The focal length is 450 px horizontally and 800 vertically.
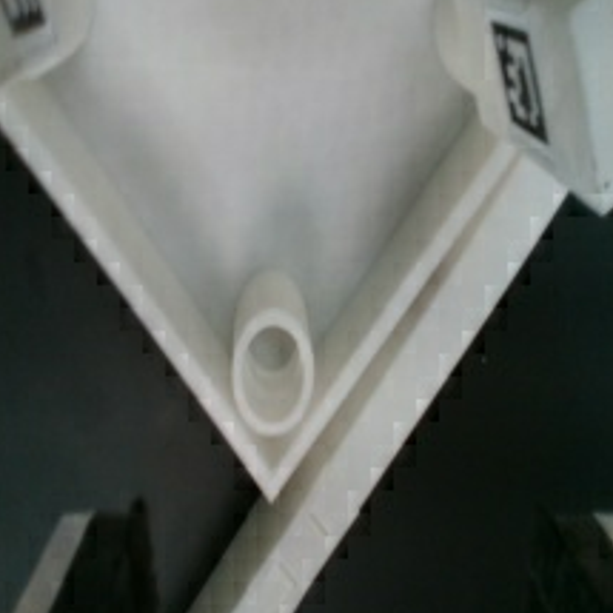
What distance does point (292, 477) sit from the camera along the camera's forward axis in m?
0.210

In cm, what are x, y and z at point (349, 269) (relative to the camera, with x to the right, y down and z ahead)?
(2.0, -1.0, 20.5)

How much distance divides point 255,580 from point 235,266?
8.1cm

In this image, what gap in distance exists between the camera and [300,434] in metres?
0.192

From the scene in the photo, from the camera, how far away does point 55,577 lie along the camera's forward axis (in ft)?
0.228

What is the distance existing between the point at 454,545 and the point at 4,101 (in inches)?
9.42

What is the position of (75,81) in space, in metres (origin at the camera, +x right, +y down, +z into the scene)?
(-0.089, -0.049, 0.175)

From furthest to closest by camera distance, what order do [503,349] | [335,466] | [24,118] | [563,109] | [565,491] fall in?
[565,491] > [503,349] > [335,466] > [24,118] > [563,109]

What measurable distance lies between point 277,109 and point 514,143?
0.090m

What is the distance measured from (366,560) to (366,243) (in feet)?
0.339

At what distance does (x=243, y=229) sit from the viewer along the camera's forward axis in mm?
196

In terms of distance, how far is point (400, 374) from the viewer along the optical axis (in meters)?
0.192

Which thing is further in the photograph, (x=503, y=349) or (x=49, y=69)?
(x=503, y=349)

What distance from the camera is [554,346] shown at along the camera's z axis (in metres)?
0.229

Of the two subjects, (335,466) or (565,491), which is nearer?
(335,466)

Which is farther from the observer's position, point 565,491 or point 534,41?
point 565,491

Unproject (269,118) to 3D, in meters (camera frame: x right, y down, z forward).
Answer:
(-0.015, -0.044, 0.186)

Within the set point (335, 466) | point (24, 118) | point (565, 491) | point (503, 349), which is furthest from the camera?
point (565, 491)

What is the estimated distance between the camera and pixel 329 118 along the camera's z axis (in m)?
0.189

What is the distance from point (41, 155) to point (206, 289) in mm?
68

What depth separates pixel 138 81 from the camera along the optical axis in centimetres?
17.8

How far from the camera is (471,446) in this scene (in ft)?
0.777
